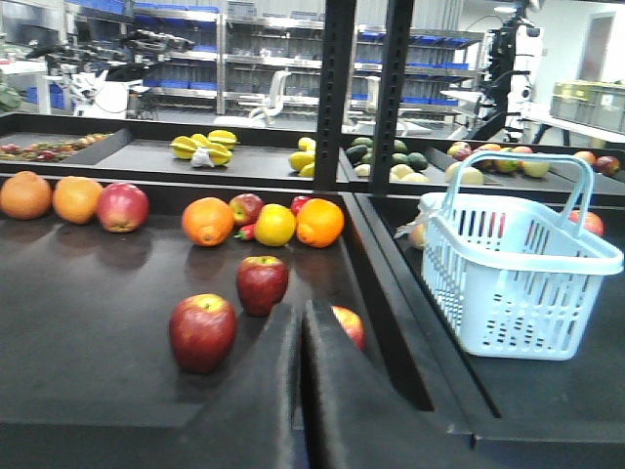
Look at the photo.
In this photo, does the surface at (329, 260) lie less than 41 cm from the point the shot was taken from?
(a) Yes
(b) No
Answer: b
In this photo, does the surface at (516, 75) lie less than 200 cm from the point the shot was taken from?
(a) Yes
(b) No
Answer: b
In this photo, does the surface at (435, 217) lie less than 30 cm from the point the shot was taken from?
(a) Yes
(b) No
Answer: b
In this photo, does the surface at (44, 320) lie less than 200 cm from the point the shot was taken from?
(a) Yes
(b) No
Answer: a
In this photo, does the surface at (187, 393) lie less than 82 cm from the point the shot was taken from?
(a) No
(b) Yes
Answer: b
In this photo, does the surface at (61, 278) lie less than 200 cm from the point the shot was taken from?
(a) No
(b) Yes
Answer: b
